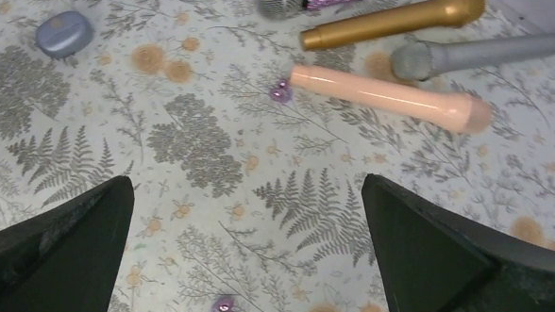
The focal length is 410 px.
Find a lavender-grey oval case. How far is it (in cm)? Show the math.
Location: (63, 36)
Endpoints: (39, 47), (89, 22)
Size in pixels = sqrt((89 - 39)**2 + (47 - 22)**2) = 56 px
Physical size ~ 6.4 cm
Depth = focal length * physical size / size in pixels = 410 * 6.4 / 56 = 46.9 cm
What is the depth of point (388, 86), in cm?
47.5
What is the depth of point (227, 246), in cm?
45.3
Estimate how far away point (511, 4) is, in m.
0.551
